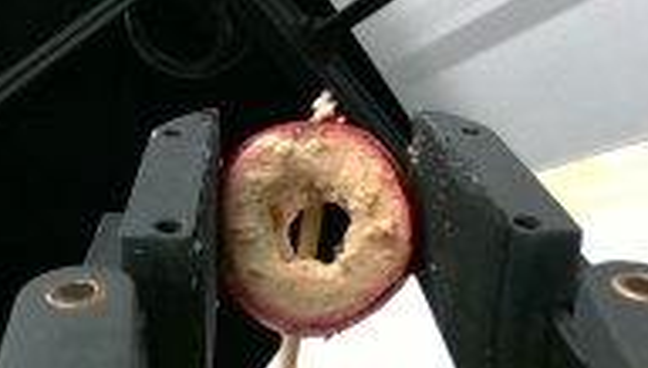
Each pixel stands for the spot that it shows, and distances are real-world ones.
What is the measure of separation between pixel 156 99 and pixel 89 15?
21.3cm

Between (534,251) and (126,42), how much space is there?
4.768 ft

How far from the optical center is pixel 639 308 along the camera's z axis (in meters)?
0.068

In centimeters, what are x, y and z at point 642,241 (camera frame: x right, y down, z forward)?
(16.0, 2.8, 38.9)

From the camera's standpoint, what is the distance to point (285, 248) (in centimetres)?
8.9

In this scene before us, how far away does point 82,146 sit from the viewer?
4.394 ft

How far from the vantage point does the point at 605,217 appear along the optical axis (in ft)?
1.408

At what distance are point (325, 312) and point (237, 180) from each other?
0.019 meters

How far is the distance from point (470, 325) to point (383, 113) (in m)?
1.569

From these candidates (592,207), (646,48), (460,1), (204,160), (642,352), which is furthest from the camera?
(460,1)

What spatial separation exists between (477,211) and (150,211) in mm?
35

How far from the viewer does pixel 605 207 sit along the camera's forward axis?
439mm

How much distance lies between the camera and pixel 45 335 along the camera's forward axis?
61mm

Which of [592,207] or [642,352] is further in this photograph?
[592,207]

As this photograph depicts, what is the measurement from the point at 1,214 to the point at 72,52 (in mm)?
334

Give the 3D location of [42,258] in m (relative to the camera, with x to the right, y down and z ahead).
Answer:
(-0.495, 0.130, 1.258)

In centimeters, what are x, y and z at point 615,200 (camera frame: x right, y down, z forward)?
(17.8, 0.9, 47.0)

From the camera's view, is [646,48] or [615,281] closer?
[615,281]

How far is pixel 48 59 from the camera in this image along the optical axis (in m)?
1.303

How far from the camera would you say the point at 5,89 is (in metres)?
1.235

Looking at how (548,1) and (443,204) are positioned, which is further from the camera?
(548,1)

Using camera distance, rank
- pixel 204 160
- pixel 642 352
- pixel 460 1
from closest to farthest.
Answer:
pixel 642 352, pixel 204 160, pixel 460 1

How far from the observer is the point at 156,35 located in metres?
1.486
